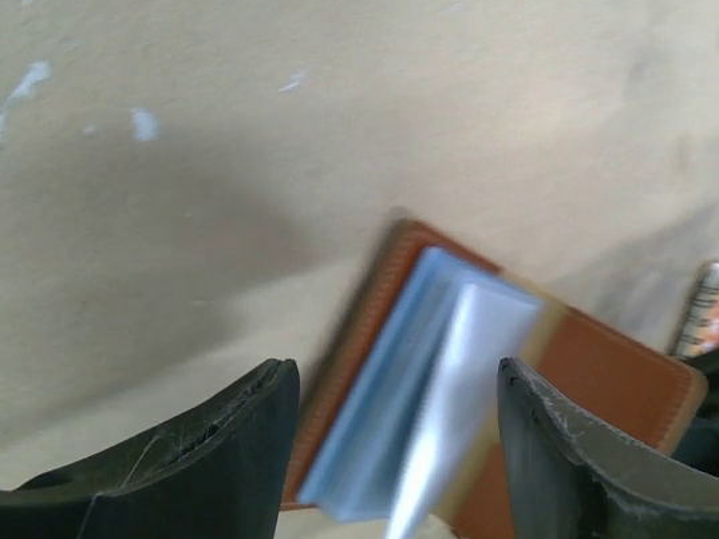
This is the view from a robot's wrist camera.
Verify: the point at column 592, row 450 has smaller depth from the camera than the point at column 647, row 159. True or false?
True.
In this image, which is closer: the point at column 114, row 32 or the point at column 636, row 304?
The point at column 114, row 32.
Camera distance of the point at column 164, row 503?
Around 7.4 cm.
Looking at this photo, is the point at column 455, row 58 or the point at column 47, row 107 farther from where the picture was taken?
The point at column 455, row 58.
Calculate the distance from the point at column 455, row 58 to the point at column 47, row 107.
Around 10.7 cm.
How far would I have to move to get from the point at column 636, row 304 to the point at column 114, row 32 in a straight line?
Around 26.7 cm.
